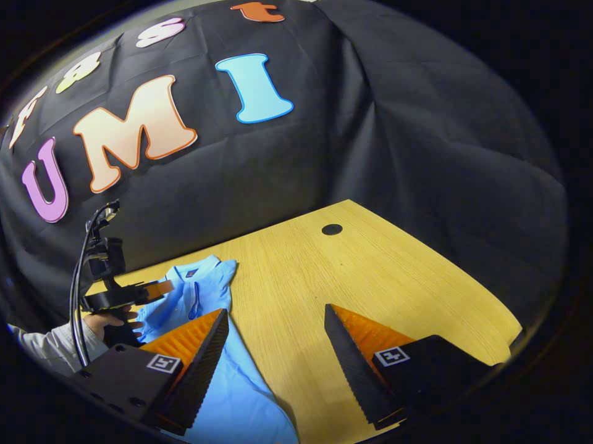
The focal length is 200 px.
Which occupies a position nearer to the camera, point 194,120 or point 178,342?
point 178,342

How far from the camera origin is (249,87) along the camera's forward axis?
0.416 meters

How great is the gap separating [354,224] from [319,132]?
1.078ft

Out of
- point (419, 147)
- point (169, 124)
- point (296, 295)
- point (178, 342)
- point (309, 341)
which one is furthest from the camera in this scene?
point (419, 147)

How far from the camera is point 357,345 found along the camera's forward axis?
84mm

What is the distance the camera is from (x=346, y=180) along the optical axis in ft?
2.169

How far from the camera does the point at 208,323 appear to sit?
10.8cm

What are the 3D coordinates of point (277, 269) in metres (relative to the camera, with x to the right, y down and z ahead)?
(-0.040, 0.115, 0.410)

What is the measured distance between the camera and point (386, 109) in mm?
561

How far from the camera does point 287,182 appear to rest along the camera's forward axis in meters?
0.573

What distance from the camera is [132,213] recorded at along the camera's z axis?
41.8cm

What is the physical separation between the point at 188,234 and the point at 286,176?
1.146 ft

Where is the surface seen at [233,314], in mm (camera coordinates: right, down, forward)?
(-111, 192, 310)

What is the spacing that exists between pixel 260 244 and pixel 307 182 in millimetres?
258

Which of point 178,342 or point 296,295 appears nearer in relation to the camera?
point 178,342

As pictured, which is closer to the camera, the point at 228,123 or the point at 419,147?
the point at 228,123

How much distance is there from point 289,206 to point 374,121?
48.2 cm

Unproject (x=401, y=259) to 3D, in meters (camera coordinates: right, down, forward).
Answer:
(0.212, 0.082, 0.350)

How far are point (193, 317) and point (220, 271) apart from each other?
143 millimetres

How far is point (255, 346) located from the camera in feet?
0.794

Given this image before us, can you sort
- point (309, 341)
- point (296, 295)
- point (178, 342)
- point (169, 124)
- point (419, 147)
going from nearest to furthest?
point (178, 342), point (309, 341), point (296, 295), point (169, 124), point (419, 147)

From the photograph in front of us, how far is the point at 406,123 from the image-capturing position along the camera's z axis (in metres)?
0.532

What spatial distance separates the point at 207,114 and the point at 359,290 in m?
0.580
